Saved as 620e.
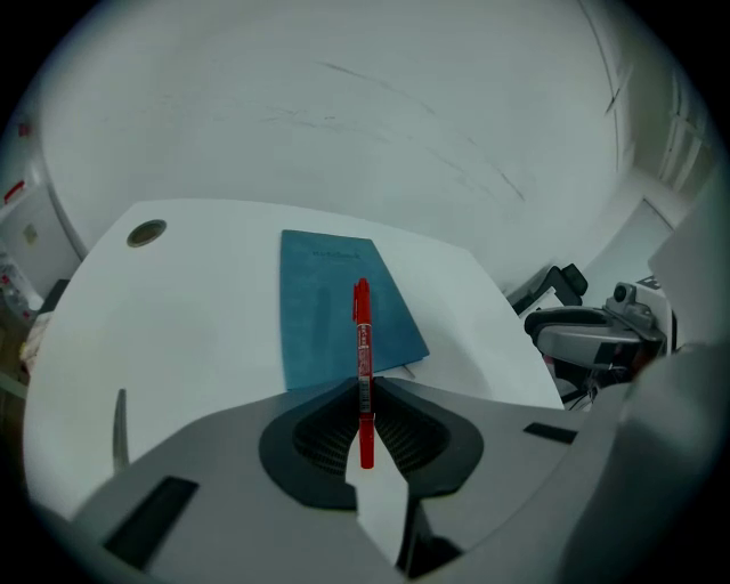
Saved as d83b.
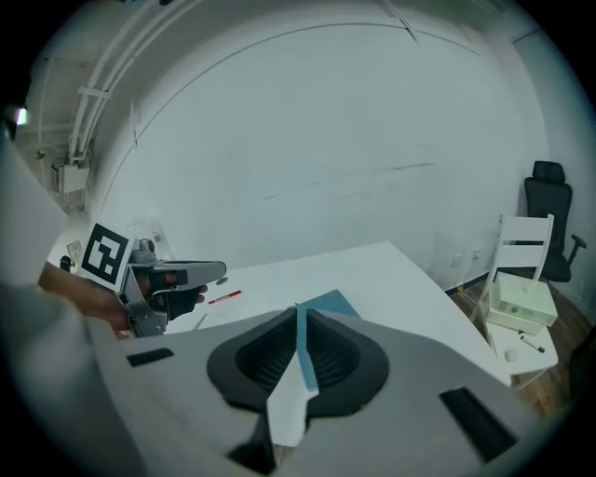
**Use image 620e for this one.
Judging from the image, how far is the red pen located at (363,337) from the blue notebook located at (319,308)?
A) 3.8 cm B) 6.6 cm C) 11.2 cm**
B

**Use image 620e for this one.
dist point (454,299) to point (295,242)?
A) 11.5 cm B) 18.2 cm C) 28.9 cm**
C

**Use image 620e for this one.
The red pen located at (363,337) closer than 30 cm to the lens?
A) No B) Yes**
B

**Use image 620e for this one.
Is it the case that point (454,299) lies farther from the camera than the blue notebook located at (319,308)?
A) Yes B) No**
A

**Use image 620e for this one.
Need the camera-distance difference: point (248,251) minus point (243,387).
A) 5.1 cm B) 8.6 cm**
B

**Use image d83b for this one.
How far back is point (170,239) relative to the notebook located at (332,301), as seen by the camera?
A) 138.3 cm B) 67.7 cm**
B

